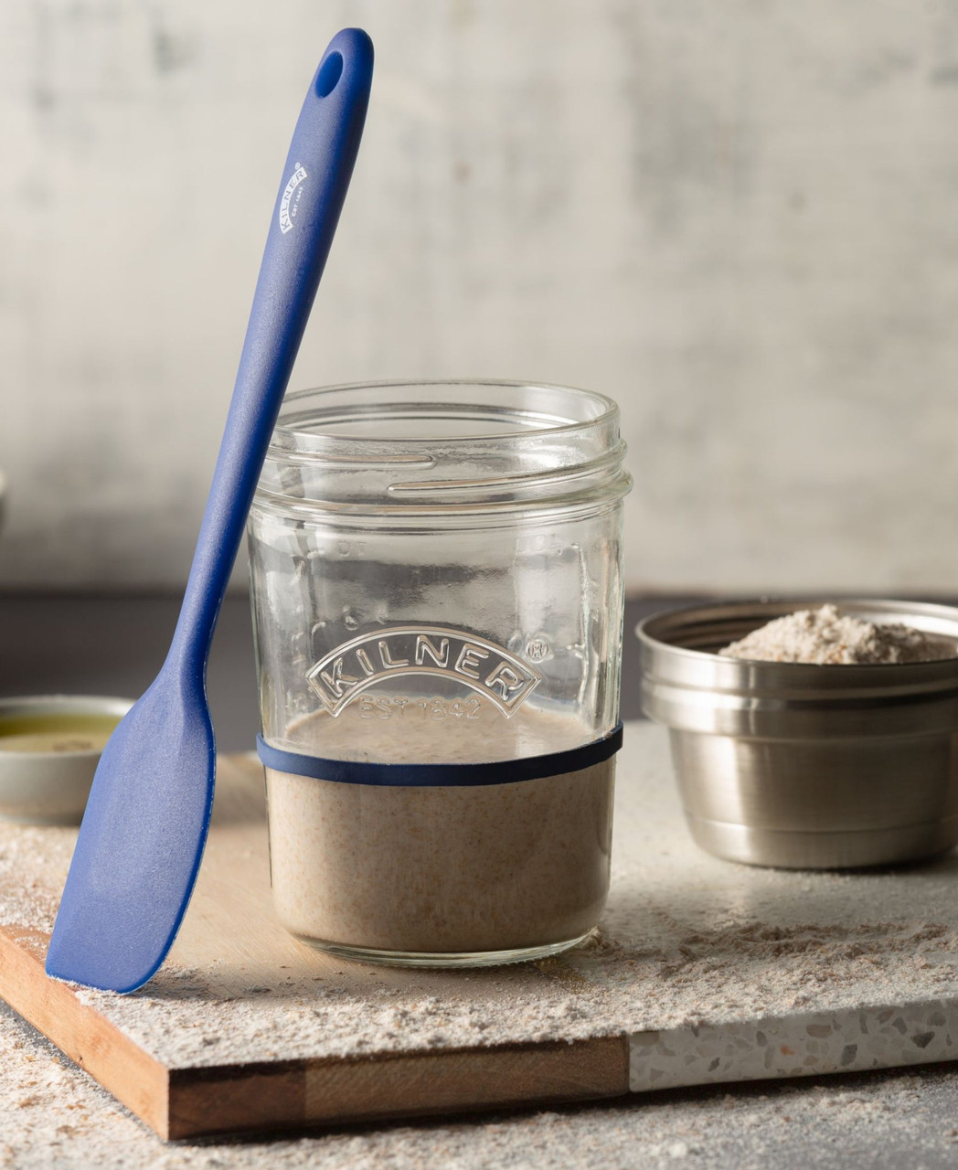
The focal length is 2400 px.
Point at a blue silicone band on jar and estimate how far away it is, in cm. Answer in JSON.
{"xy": [442, 770], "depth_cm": 56.2}
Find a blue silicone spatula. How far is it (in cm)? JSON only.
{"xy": [174, 709], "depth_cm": 57.0}
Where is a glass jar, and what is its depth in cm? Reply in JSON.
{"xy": [441, 667], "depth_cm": 58.1}
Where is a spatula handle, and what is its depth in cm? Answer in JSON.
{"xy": [277, 318], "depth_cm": 55.2}
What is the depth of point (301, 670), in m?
0.59
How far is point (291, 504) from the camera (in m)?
0.58
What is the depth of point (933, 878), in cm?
65.7
